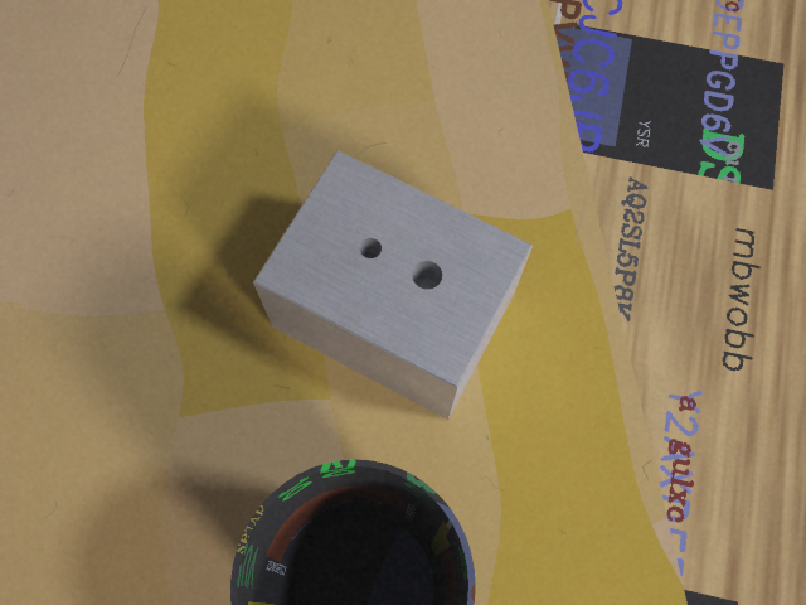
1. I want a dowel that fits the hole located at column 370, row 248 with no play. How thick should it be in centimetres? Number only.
0.6
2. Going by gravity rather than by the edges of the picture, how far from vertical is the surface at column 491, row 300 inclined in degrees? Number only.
90
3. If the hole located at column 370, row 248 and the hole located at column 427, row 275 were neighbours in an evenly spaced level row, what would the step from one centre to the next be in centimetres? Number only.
1.8
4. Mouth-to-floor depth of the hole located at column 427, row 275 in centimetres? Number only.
1.3
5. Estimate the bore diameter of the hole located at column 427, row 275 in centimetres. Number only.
0.8
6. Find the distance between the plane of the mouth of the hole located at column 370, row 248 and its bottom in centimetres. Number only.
1.2
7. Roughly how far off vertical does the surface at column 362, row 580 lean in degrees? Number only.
90
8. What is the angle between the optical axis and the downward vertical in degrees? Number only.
19
